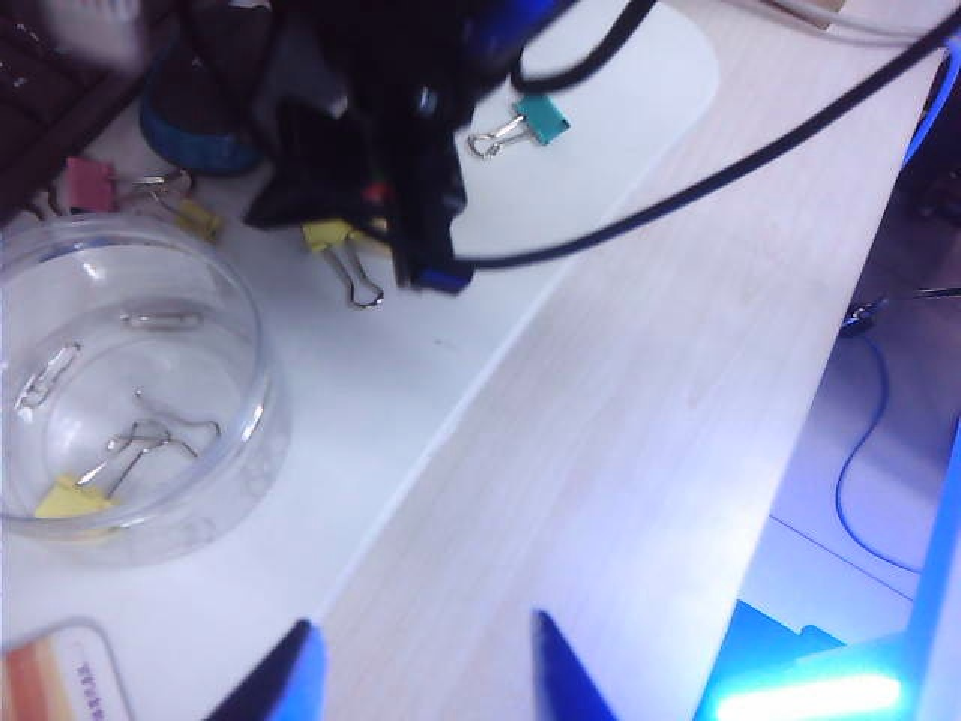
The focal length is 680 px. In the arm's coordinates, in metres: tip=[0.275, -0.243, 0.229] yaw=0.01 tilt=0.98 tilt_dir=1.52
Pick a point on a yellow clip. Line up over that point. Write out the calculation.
Yellow clip: at (68, 499)
Going straight down, the gripper lands at: (414, 686)
Offset right in the picture ≈ -0.120 m
Offset up in the picture ≈ 0.051 m
Picture right, in the arm's axes = (cos(yaw), sin(yaw)) = (cos(0.01), sin(0.01)) = (1.000, 0.010)
Picture up, in the arm's axes = (-sin(yaw), cos(yaw)) = (-0.010, 1.000)
Move = offset right × picture right + offset up × picture up = -0.120 × (1.000, 0.010) + 0.051 × (-0.010, 1.000) = (-0.121, 0.050) m
Target = tip + move = (0.275, -0.243) + (-0.121, 0.050) = (0.154, -0.193) m
Distance to move = √((-0.121)² + 0.050²) = 0.131 m
Lined up already (within 0.02 m)? 0.131 ≥ 0.02, so no
